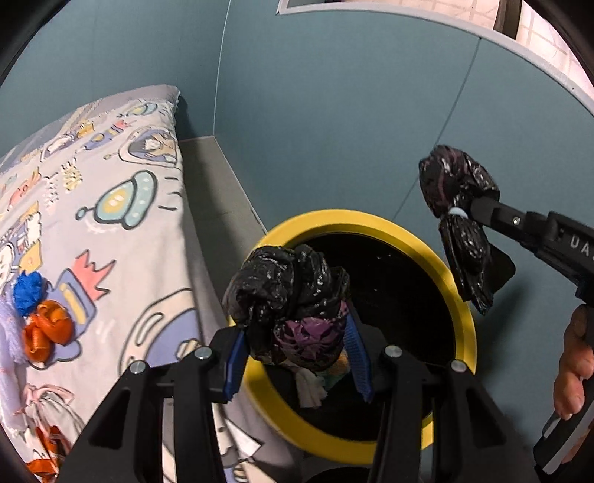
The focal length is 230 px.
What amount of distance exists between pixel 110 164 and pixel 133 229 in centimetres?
25.8

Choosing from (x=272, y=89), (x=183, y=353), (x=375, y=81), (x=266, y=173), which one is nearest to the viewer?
(x=183, y=353)

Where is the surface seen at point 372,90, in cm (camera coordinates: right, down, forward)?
(14.1, -30.3, 33.2)

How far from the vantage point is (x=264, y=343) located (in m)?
0.10

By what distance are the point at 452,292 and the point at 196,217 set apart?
997 mm

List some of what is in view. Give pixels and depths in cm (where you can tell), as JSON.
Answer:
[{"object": "bed", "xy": [111, 223], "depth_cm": 26.8}, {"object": "crumpled black bag wad", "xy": [286, 297], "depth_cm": 9.4}, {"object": "yellow-rimmed bin", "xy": [460, 297]}]

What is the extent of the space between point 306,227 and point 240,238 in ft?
2.40

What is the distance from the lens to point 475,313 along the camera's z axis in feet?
0.92

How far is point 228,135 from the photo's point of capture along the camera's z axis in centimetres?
115.4

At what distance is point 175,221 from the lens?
0.997 feet

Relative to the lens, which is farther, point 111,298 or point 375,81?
point 375,81

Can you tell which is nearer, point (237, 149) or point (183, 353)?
point (183, 353)

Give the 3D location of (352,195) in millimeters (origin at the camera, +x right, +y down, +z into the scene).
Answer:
(119, -125, 477)

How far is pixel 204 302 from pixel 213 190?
97.8 cm

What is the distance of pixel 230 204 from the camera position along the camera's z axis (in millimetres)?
1047

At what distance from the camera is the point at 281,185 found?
0.75 metres

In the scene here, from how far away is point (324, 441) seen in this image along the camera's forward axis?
0.391ft

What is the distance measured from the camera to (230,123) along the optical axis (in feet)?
3.57
